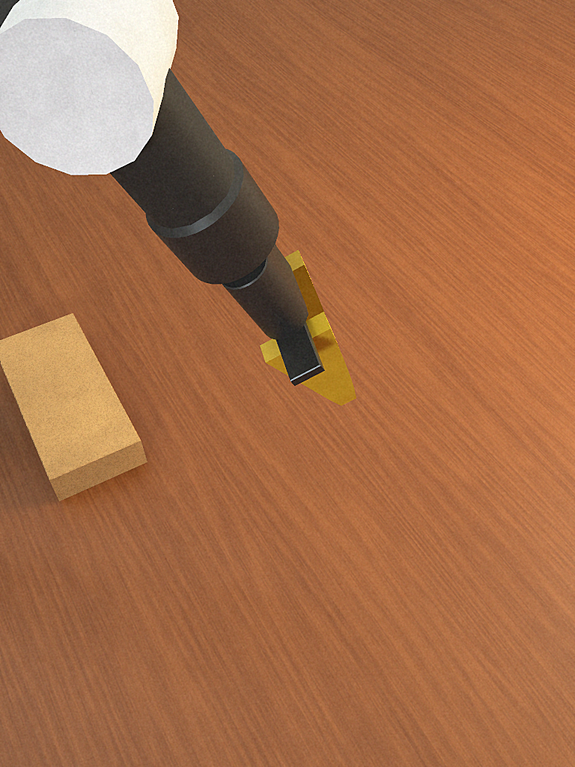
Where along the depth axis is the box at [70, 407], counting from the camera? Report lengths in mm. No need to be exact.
758 mm.

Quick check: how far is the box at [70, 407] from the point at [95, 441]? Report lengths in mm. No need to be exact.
53 mm.

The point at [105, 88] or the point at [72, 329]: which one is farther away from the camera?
The point at [72, 329].

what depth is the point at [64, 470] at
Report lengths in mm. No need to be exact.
710 mm.

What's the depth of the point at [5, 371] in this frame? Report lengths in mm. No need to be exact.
791 mm.

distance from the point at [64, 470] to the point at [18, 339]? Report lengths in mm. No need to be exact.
184 mm.

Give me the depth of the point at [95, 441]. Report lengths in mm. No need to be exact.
729 mm.

